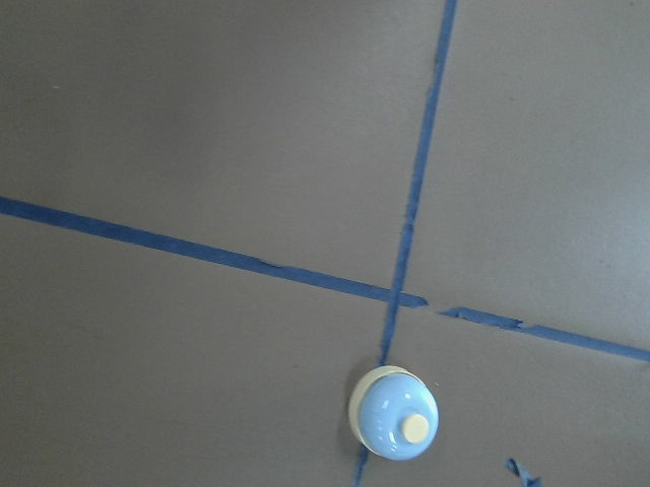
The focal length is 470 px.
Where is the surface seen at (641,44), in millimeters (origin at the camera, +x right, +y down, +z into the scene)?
(303, -194, 450)

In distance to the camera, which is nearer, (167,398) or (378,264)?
(167,398)

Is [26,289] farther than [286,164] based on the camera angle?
No

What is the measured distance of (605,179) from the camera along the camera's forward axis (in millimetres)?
437

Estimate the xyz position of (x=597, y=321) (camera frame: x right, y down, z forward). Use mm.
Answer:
(252, 69, 437)

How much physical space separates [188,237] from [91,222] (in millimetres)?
59

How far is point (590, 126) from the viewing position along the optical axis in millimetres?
430

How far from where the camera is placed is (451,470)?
38.7 centimetres

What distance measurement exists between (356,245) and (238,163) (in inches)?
4.16

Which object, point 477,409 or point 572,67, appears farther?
point 572,67

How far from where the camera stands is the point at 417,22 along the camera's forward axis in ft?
1.22

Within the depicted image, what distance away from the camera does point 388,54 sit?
0.36 metres

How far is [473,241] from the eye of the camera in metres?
0.39

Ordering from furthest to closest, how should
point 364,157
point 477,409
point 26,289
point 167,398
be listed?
point 477,409, point 364,157, point 167,398, point 26,289

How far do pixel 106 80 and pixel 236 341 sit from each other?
190 millimetres

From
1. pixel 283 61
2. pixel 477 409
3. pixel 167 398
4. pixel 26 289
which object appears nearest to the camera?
pixel 26 289

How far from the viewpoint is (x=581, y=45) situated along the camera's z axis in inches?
16.76

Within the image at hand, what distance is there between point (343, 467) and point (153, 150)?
26.5 cm

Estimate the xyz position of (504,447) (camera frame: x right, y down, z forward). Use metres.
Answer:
(0.153, 0.173, 0.404)

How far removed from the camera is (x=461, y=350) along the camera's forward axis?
388mm

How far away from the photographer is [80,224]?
0.29 metres

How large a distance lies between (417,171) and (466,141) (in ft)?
0.17

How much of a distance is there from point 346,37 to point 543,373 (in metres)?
0.33
